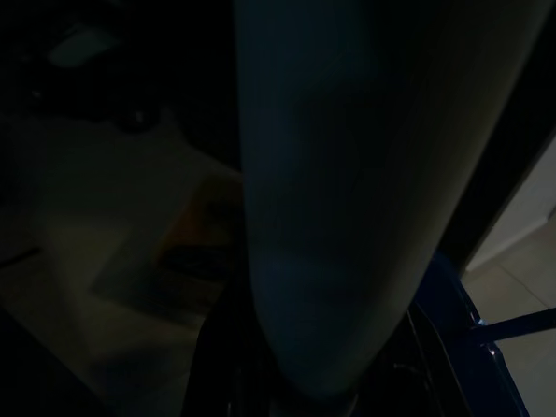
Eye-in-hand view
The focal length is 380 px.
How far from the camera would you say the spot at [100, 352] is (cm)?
81.1 cm.
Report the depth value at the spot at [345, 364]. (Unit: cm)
6.6 cm.
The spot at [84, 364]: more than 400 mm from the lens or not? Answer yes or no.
Yes.
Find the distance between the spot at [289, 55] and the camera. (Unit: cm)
5.1 cm.
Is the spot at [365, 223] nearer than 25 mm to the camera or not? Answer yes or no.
No.
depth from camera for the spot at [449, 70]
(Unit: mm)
49 mm.
